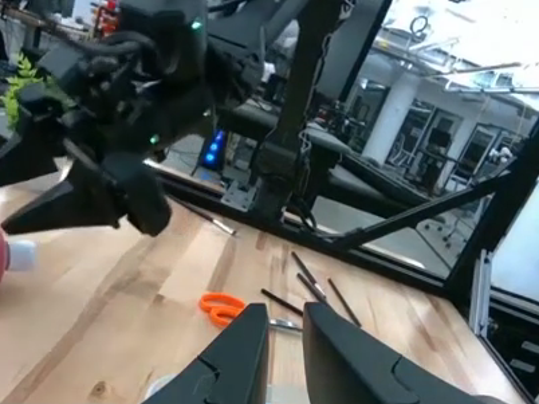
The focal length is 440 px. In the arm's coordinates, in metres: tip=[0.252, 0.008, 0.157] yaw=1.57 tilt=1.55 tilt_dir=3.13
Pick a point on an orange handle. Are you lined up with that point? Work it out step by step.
Orange handle: at (221, 312)
Where the gripper would land, going straight down: below the picture
Gap right in the picture: about 0.023 m
Gap up in the picture: about 0.304 m
Picture right, in the arm's axes = (cos(yaw), sin(yaw)) = (cos(1.57), sin(1.57)) = (0.001, 1.000)
Picture up, in the arm's axes = (-sin(yaw), cos(yaw)) = (-1.000, 0.001)
Move = gap right * picture right + gap up * picture up = 0.023 * (0.001, 1.000) + 0.304 * (-1.000, 0.001) = (-0.304, 0.023) m
Goal = tip + move = (0.252, 0.008) + (-0.304, 0.023) = (-0.052, 0.031) m
Length of the move = sqrt((-0.304)^2 + 0.023^2) = 0.305 m
Lined up (within 0.02 m)? 0.305 >= 0.02, so no
